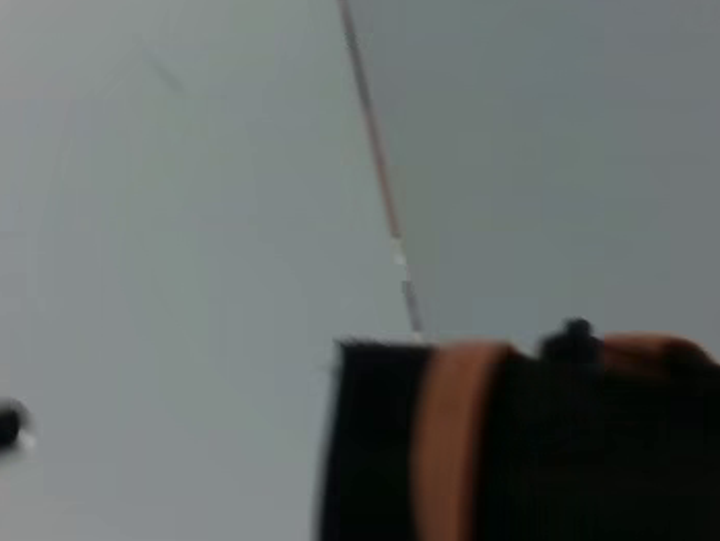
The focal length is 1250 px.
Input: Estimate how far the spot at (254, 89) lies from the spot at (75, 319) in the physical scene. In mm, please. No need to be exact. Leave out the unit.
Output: 231
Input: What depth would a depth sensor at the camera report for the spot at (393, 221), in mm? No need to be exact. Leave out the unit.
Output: 1018
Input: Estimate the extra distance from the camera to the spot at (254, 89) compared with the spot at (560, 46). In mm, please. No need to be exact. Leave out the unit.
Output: 151
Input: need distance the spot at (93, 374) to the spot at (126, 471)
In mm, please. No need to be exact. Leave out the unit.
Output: 75
